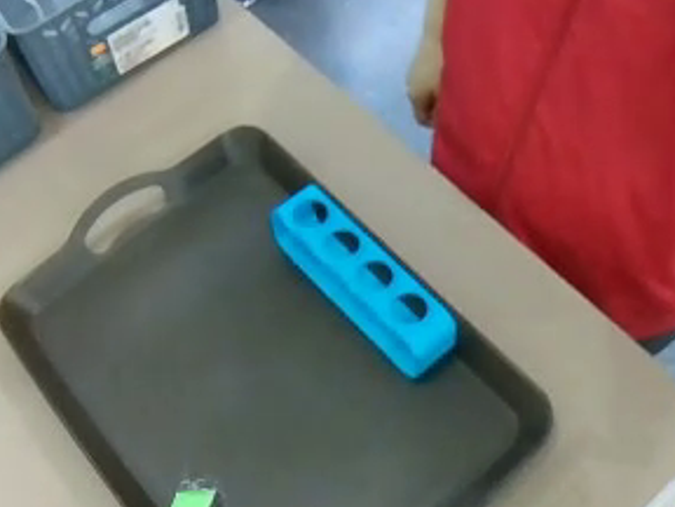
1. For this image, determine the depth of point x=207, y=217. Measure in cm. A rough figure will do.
Approx. 74 cm.
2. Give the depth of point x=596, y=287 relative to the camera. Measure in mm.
Approx. 707 mm.
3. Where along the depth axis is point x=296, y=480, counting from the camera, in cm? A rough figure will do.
Approx. 62 cm.
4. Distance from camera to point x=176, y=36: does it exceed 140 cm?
No.
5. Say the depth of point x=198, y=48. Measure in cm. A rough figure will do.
Approx. 86 cm.
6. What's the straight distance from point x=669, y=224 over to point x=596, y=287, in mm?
Approx. 135 mm.
